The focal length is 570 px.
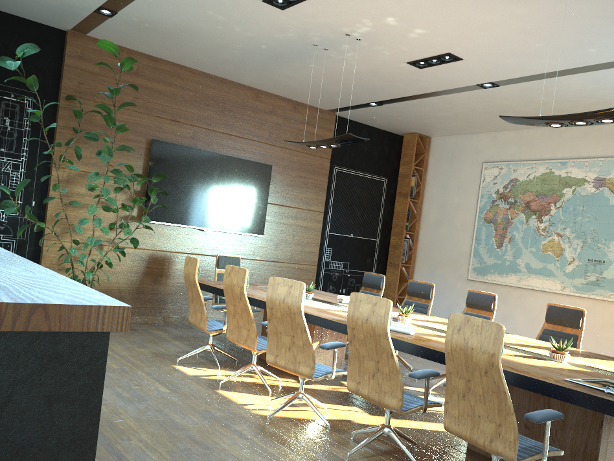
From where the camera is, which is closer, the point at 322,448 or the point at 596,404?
the point at 596,404

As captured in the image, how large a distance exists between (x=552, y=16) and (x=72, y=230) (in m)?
6.05

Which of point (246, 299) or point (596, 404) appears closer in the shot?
point (596, 404)

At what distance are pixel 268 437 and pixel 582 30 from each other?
4.64 meters

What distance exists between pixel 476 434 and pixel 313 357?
1.42m

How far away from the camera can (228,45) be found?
721 cm

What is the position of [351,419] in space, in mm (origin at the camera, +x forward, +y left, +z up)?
(4714, -370, -1576)

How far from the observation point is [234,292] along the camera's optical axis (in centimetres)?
522

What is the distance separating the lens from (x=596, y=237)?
832 centimetres

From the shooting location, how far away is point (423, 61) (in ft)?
22.6

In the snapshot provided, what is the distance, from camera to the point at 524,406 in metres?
4.02

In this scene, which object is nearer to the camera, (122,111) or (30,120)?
(30,120)

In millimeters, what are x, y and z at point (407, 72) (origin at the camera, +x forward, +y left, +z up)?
(7384, -1272, 1996)

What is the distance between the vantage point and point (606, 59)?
6112mm

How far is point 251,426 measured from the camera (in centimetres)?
424

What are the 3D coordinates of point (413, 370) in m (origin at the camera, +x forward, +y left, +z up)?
(7.10, -1.33, -1.75)

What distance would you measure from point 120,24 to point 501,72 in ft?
15.0

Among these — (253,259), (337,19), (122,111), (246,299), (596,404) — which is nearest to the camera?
(596,404)

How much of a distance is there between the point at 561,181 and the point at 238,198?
4.98 metres

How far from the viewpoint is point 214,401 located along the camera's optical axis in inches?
188

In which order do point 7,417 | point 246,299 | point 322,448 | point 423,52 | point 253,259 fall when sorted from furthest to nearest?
point 253,259, point 423,52, point 246,299, point 322,448, point 7,417

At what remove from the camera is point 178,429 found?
13.1 feet

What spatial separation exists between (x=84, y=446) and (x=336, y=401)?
425 centimetres
